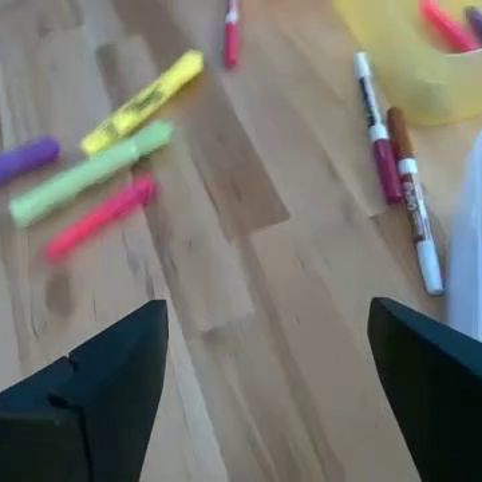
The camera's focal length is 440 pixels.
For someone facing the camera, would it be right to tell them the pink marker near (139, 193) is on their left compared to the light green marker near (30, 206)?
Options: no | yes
yes
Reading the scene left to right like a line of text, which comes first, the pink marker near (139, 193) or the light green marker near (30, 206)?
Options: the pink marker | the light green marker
the light green marker
